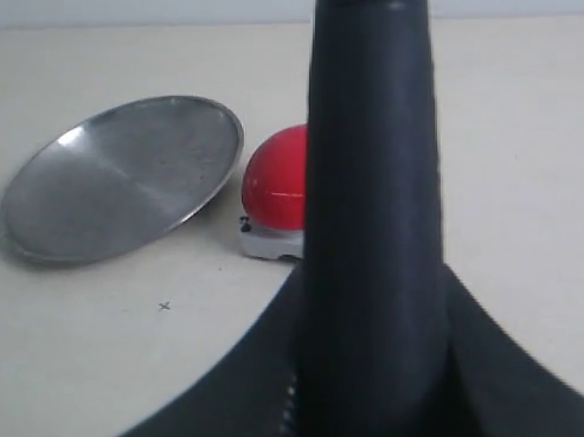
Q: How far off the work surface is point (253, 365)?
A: 9.3 inches
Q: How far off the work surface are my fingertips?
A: 8.0 inches
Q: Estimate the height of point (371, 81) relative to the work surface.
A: 10.2 inches
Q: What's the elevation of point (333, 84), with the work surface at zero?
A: 10.2 inches
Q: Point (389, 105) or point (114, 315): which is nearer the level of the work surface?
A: Point (114, 315)
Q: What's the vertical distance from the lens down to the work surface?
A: 12.0 inches
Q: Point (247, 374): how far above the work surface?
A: 9.4 inches
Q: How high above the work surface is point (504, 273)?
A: 0.0 inches
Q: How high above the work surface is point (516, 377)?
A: 9.2 inches
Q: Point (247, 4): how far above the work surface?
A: 1.0 inches
